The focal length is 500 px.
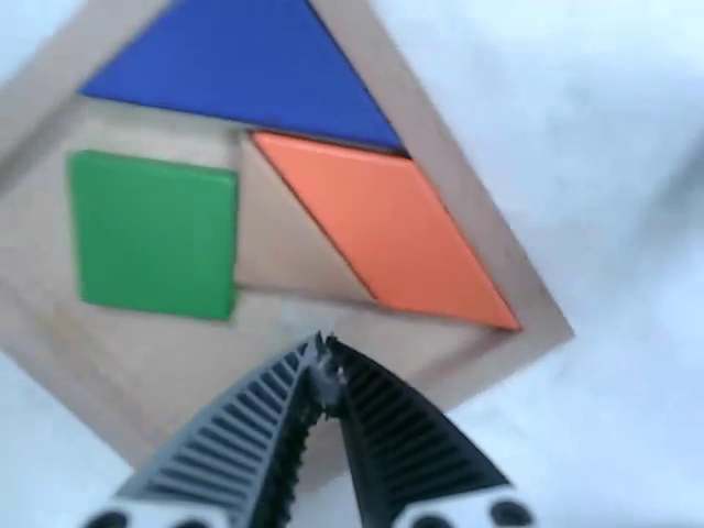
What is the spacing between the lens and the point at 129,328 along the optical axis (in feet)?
0.425

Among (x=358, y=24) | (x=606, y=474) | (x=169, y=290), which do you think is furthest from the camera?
(x=606, y=474)

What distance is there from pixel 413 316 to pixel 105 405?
0.289 ft

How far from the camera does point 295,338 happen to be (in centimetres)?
13.0

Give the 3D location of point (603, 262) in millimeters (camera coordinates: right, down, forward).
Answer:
(63, -1, 124)

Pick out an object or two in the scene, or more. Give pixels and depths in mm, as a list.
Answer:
- large blue triangle [243, 61]: 99 mm
- orange parallelogram [385, 231]: 112 mm
- green square [155, 235]: 114 mm
- square wooden tray [484, 253]: 115 mm

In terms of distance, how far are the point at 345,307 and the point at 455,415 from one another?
0.151ft

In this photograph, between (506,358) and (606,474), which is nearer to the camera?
(506,358)

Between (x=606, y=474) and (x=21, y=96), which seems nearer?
(x=21, y=96)

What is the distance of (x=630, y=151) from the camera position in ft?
0.375

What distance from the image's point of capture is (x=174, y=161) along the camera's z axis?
0.113m

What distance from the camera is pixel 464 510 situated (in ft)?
0.243

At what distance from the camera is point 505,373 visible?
12.8cm

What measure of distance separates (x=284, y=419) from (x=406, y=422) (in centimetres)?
2.3

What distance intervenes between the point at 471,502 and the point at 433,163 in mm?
66

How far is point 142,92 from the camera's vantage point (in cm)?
10.2

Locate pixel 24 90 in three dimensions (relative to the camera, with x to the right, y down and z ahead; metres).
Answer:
(-0.068, -0.037, 0.104)

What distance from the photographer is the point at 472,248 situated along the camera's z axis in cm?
11.4
